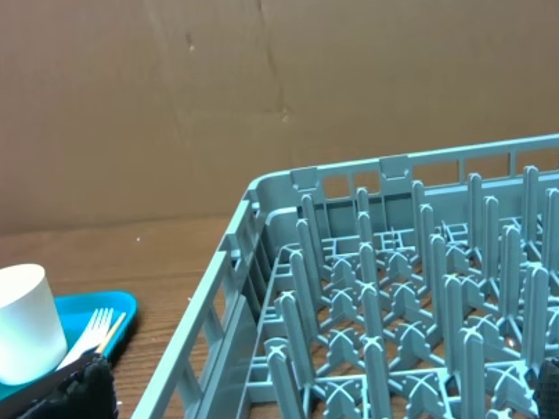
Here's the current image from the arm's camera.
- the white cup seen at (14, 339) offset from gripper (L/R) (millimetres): 250 to the left
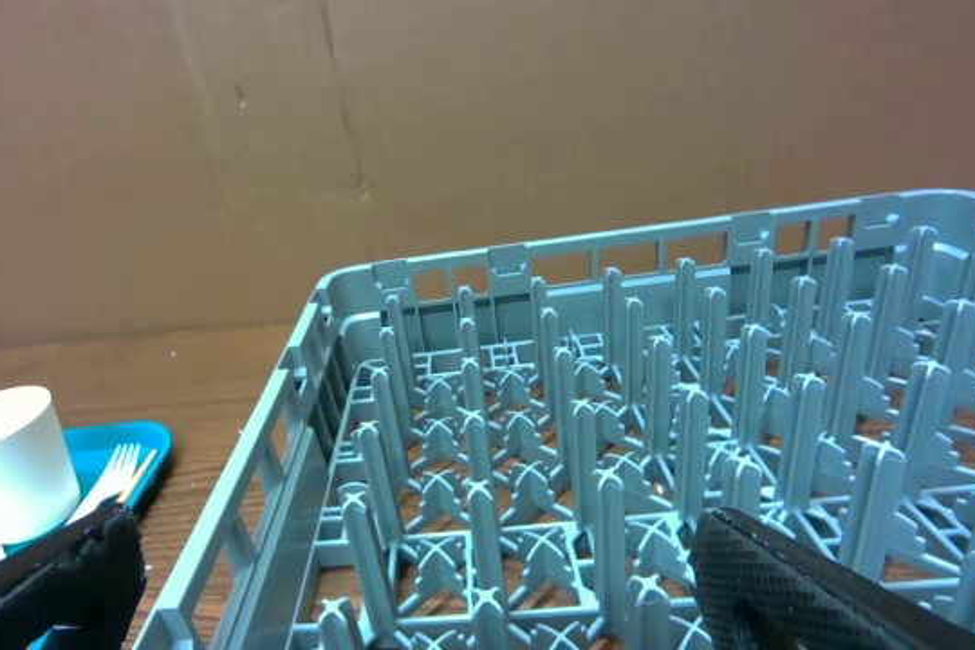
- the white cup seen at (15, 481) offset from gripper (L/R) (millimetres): 248 to the left
